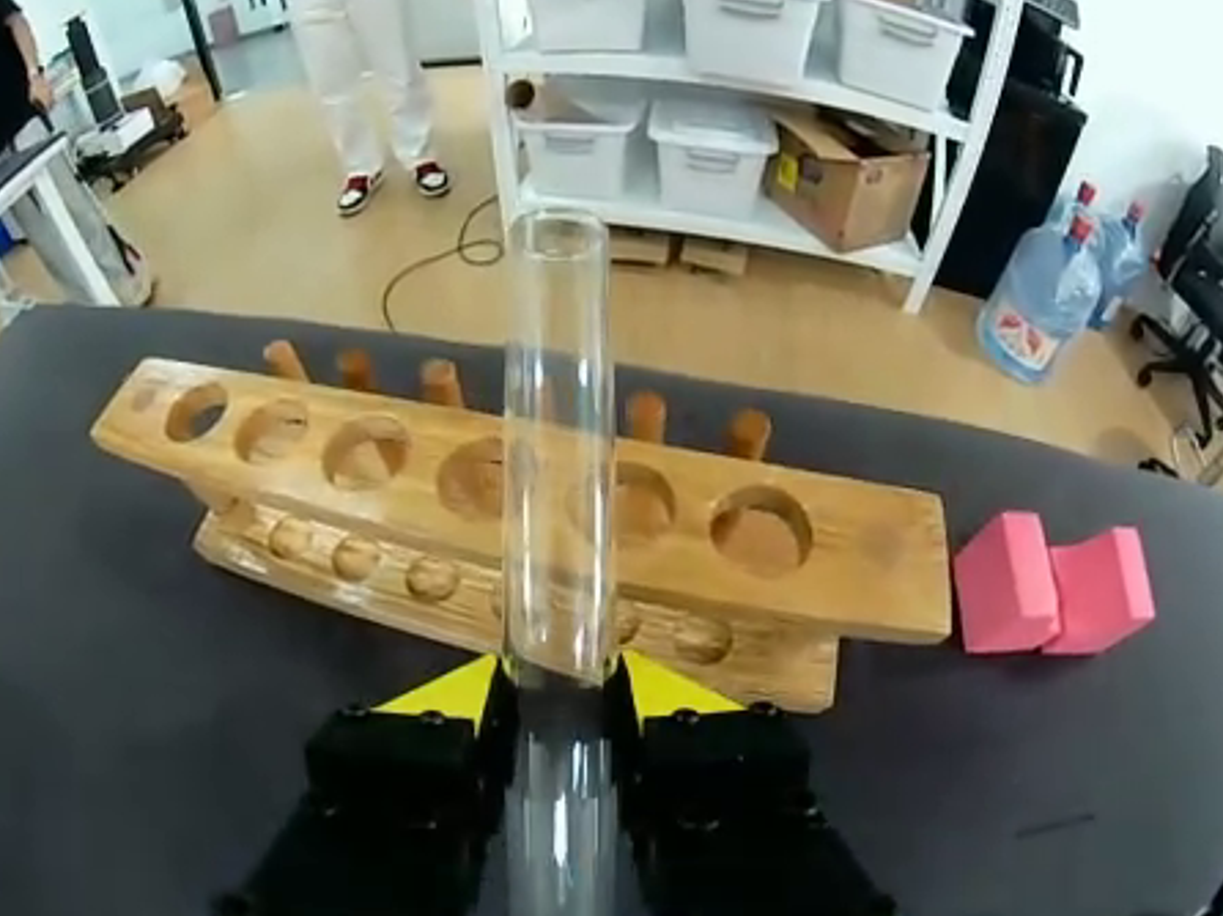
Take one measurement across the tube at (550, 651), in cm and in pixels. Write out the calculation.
True size ≈ 2.0 cm
Endpoints: (503, 651), (615, 651)
Size in pixels = 615 − 503 = 112 px
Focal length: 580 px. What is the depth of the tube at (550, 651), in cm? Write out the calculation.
Depth = focal length × true size / size in pixels = 580 × 2.0 / 112 = 10.4 cm
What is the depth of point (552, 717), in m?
0.094
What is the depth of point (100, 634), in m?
0.179
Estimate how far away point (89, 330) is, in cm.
30.0
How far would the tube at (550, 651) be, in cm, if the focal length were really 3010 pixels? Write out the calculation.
Depth = focal length × true size / size in pixels = 3010 × 2.0 / 112 = 53.8 cm
